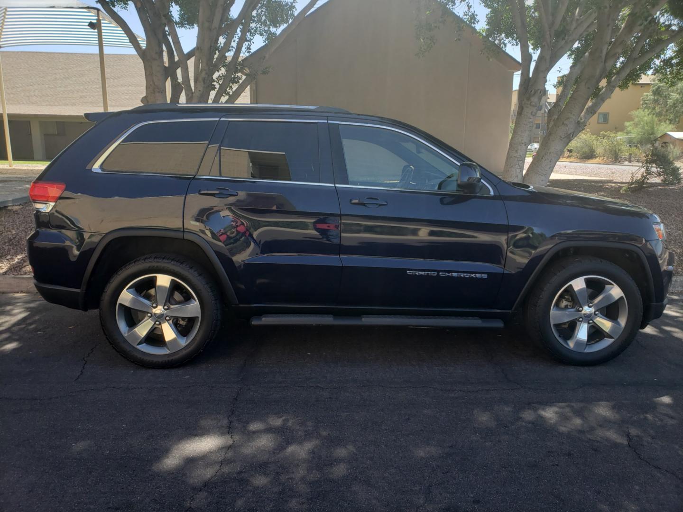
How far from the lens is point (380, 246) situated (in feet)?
13.7

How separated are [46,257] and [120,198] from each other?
0.74 meters

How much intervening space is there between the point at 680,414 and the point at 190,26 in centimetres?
1285

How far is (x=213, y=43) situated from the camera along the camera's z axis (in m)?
10.5

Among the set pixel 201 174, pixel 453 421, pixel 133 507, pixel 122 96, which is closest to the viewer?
pixel 133 507

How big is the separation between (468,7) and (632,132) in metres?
37.1

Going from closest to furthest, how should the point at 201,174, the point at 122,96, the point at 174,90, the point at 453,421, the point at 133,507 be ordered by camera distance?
the point at 133,507 < the point at 453,421 < the point at 201,174 < the point at 174,90 < the point at 122,96

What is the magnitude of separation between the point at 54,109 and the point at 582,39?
83.9 feet

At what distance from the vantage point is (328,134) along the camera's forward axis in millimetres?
4379

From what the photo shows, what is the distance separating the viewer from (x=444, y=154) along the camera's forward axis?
174 inches

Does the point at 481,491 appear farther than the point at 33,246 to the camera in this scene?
No

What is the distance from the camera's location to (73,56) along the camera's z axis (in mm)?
31562

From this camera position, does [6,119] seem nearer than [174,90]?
No

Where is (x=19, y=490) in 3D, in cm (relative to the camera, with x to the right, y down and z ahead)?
(-164, 120, 281)

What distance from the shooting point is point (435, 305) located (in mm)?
4355

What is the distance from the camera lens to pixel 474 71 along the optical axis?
18.2 metres

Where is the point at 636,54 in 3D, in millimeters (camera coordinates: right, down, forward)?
(5833, -3994, 10906)

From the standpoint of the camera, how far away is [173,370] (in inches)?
170

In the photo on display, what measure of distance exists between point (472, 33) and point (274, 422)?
54.6 ft

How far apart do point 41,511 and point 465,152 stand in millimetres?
17438

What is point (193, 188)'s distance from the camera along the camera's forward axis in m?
4.18

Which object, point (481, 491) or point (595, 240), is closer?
point (481, 491)

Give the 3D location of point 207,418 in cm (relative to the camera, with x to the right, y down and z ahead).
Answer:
(-86, 105, 357)
